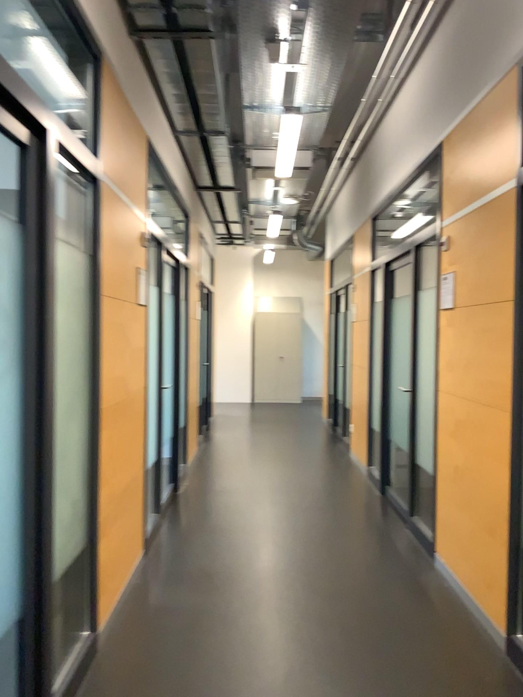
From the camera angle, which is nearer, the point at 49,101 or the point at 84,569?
the point at 84,569

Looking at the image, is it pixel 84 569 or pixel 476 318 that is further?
pixel 476 318

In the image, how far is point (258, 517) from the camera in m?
4.47

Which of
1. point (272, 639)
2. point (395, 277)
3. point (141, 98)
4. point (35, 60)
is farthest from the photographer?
point (395, 277)

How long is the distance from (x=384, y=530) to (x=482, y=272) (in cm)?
214

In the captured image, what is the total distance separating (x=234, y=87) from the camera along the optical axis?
4.15m

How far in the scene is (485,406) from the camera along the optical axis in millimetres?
2873

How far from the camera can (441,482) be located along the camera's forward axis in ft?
10.6

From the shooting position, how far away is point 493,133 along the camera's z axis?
110 inches

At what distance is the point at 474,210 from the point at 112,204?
1.82 m

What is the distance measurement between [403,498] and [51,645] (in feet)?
9.89

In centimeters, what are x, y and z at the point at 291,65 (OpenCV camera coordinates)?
(19, -189, 392)

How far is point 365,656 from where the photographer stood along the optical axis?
2.56 metres

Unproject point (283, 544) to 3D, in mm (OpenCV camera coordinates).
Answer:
(139, 1327, 3908)

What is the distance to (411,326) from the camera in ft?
14.2

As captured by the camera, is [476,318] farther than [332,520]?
No

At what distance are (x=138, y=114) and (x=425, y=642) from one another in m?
3.04

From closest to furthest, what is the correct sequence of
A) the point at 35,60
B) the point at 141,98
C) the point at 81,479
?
the point at 81,479 < the point at 35,60 < the point at 141,98

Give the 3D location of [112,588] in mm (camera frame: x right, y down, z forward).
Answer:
(-764, 1223, 2953)

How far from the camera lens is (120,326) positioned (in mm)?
3066

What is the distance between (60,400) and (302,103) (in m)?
3.25

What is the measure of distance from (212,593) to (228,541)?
2.60 feet

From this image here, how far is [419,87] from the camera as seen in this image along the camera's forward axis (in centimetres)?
390
